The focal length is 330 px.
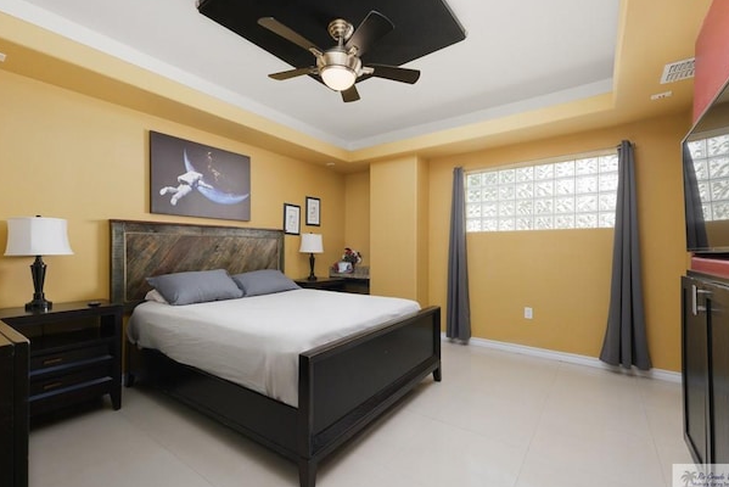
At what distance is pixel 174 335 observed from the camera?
2328 mm

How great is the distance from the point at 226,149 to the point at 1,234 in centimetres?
194

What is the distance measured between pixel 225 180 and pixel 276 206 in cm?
75

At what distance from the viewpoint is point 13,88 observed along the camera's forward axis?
241 centimetres

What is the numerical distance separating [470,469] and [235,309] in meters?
1.86

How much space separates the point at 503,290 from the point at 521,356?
0.74m

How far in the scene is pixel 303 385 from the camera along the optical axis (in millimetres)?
1583

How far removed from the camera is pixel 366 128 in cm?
434

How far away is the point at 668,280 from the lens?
2908 mm

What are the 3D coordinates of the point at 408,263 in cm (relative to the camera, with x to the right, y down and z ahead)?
(57, 26, 420)

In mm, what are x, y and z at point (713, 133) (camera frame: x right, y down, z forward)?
(1464, -461, 1333)

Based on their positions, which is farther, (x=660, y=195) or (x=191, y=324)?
(x=660, y=195)

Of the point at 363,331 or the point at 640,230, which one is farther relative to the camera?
the point at 640,230

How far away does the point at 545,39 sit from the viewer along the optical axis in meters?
2.46

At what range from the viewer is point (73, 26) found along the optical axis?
237 centimetres

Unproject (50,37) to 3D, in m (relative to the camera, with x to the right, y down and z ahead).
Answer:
(-2.02, -1.33, 2.18)

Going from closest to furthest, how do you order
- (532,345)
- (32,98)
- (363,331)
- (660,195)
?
(363,331)
(32,98)
(660,195)
(532,345)

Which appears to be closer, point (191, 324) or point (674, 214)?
point (191, 324)

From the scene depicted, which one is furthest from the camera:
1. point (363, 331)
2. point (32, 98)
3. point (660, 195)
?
point (660, 195)

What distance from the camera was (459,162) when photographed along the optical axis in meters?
4.19

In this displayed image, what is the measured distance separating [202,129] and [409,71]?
2.36 metres

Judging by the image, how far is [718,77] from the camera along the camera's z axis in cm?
155

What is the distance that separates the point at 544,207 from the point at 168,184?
3924 mm
